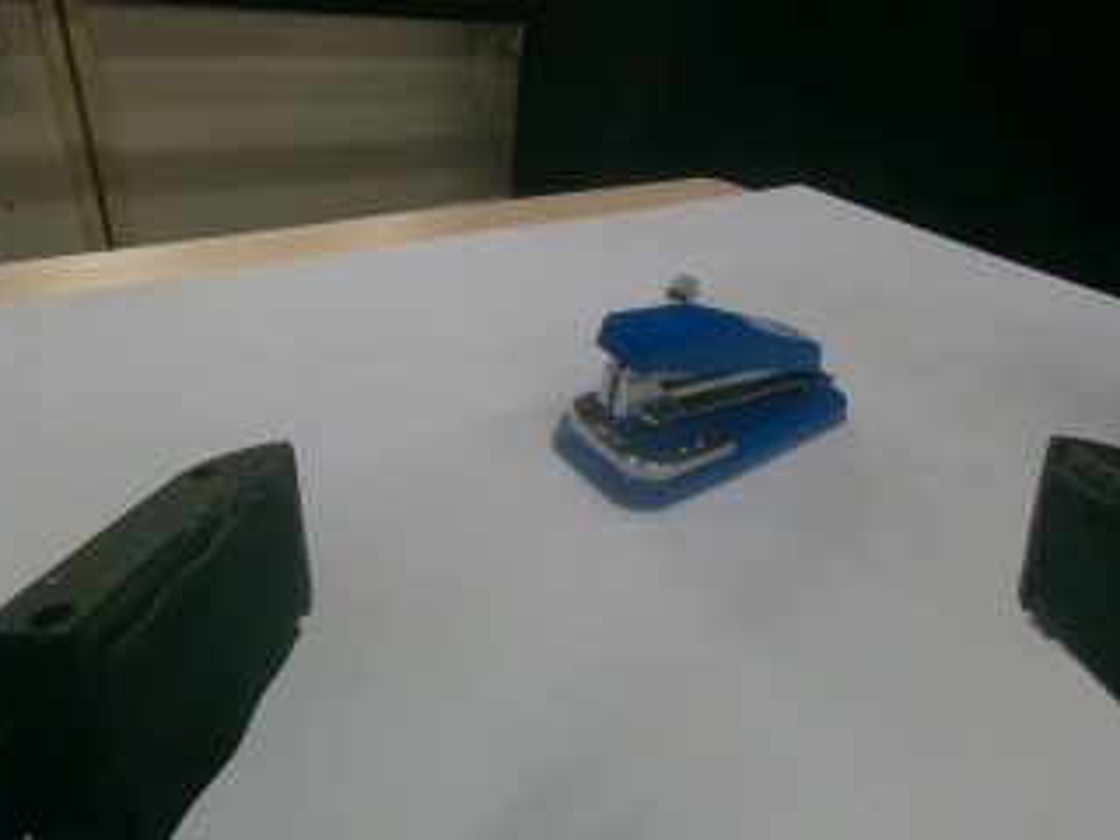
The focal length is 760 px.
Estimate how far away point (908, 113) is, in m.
0.940
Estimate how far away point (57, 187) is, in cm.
123.9
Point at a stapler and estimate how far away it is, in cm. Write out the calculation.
Pixel: (715, 393)
Edge pixels: (556, 450), (799, 332)
Span in pixels = sqrt((799 - 556)**2 + (450 - 332)**2) = 270 px
Physical span ~ 11.1 cm
Distance = focal length * physical span / span in pixels = 760 * 11.1 / 270 = 31.2 cm
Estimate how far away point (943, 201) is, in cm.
91.9
